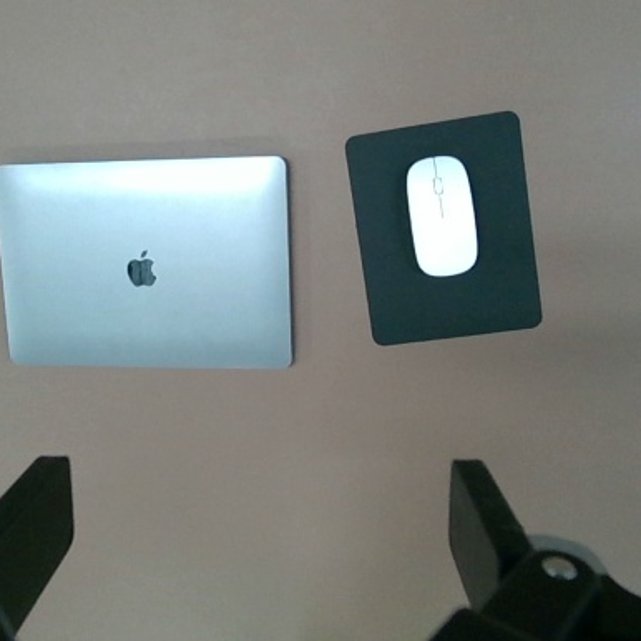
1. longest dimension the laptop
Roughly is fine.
Around 303 mm, longest side.
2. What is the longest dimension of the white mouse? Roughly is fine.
Somewhere around 112 mm.
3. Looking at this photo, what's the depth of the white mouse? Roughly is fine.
It's roughly 593 mm from the lens.
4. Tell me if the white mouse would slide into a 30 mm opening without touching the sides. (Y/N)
N
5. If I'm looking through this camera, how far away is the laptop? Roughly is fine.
About 654 mm.
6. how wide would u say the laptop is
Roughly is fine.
Looks like 210 mm.
